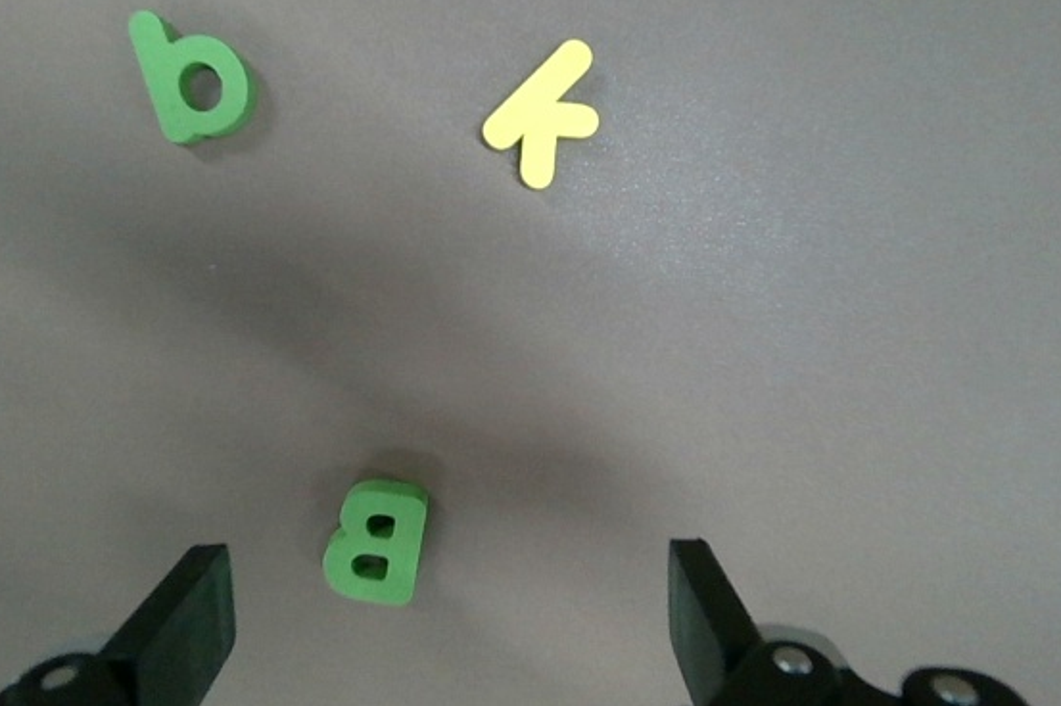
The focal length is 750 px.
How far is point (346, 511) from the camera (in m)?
0.191
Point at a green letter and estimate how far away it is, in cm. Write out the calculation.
Pixel: (171, 58)
Edge pixels: (148, 84), (237, 55)
Size in the image = sqrt((237 - 148)^2 + (84 - 55)^2) = 94 px
Actual size ≈ 2.3 cm
Depth = focal length * actual size / size in the image = 750 * 2.3 / 94 = 18.4 cm
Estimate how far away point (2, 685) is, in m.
0.203
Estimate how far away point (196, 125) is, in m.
0.180
